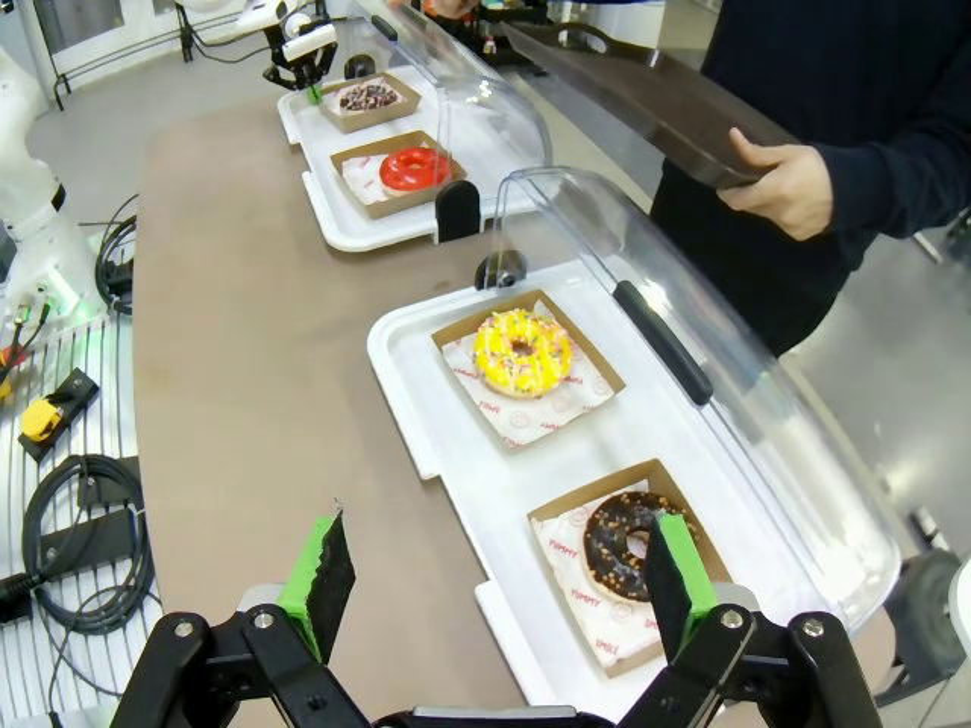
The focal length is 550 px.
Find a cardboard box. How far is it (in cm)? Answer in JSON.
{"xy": [648, 470], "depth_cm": 44.5}
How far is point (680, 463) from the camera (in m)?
0.480
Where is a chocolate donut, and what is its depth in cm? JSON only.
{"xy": [625, 514], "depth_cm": 42.2}
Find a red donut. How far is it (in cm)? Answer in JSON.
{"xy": [416, 167], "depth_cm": 66.8}
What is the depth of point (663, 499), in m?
0.431
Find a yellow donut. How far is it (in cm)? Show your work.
Position in the image: (521, 348)
Opposite edges: (474, 354), (571, 354)
Span in the image = 571 - 474 = 97 px
True span: about 9.2 cm
Depth = focal length * true span / span in the image = 550 * 9.2 / 97 = 52.2 cm
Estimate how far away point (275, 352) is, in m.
0.534
